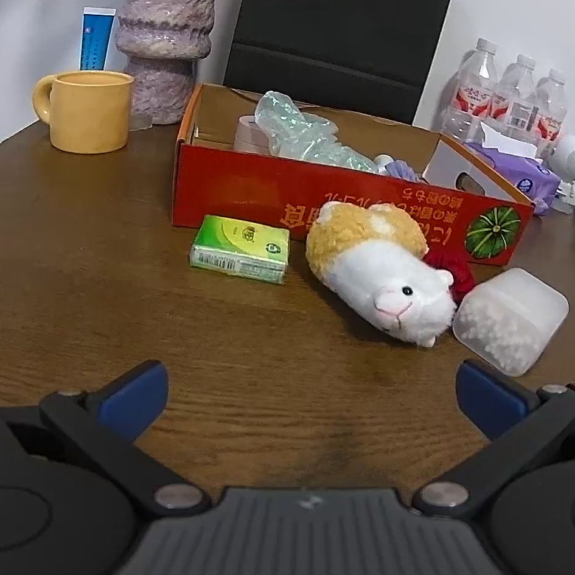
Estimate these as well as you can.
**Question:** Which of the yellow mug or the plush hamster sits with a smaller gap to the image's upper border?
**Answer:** the yellow mug

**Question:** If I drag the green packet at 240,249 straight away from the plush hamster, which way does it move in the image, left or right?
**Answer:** left

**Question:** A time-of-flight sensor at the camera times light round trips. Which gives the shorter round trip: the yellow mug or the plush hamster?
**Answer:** the plush hamster

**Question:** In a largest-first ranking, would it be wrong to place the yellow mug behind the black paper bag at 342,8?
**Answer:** no

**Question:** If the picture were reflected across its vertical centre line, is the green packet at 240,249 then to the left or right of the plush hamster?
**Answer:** right

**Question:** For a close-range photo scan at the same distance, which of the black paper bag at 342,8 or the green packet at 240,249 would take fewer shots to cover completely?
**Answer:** the green packet

